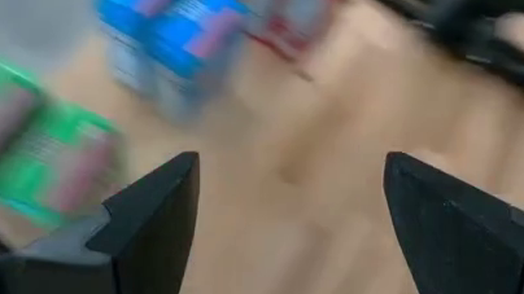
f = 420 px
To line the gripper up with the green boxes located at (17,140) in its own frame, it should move 16.7 centimetres left and 6.1 centimetres down.
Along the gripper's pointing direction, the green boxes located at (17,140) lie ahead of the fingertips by 14.7 centimetres.
